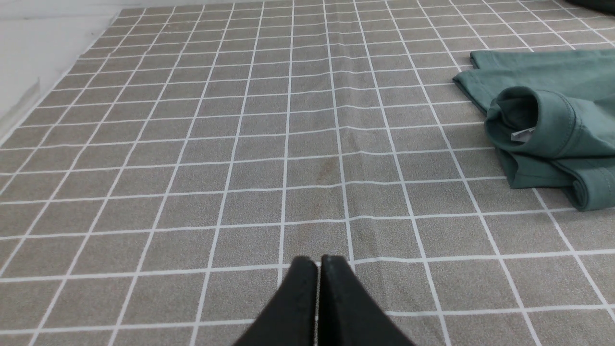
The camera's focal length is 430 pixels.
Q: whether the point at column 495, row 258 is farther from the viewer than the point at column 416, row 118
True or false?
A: False.
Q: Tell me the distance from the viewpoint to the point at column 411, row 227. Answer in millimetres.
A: 307 mm.
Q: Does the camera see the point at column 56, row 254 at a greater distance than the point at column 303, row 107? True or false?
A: False.
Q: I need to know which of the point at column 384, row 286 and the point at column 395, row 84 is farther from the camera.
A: The point at column 395, row 84.
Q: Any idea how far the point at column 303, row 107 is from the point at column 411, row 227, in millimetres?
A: 190 mm.
